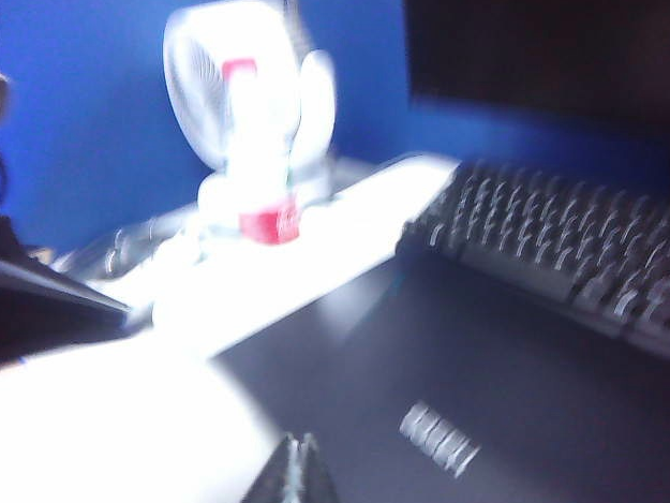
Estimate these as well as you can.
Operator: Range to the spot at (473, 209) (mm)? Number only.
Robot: 525
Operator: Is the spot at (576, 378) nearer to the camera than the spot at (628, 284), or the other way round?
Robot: spot at (576, 378)
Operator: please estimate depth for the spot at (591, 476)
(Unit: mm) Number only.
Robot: 277
